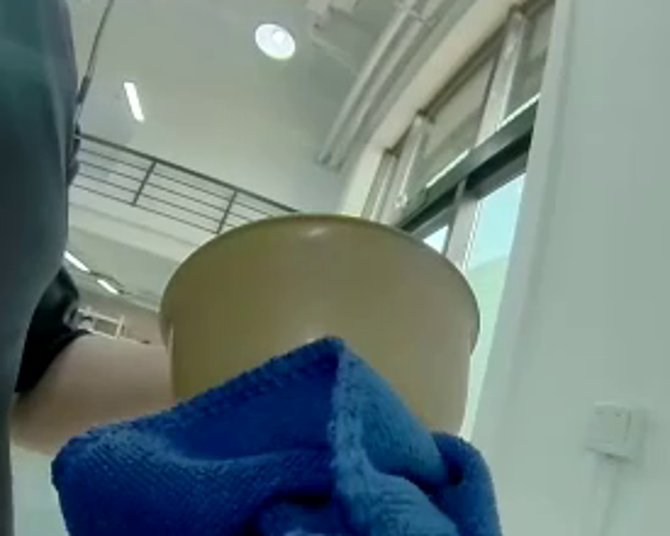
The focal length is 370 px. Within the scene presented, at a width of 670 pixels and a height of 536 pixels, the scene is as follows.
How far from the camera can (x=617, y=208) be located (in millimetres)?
645

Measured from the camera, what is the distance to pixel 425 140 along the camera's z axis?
10.503ft

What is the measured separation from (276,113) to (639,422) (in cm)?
570.5

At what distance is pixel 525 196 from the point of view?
39.37 inches

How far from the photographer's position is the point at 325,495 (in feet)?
0.213

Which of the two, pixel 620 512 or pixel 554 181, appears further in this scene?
pixel 554 181

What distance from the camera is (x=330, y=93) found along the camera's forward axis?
534.9 cm

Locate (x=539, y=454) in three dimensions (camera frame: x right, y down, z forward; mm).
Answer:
(374, 342, 549)

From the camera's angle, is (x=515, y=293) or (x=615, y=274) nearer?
(x=615, y=274)

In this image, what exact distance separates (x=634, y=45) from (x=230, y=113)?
5.286 m

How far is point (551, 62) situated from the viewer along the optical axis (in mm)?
1303

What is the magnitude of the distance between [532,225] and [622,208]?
10.95 inches

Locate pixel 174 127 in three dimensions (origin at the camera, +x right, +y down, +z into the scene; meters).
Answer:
(-2.276, -1.989, 5.315)

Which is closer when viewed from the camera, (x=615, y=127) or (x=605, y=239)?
(x=605, y=239)

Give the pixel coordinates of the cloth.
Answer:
(325,534)

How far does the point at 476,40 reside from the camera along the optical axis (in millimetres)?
2817

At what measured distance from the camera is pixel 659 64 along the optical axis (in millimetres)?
691

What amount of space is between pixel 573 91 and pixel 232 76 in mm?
5202
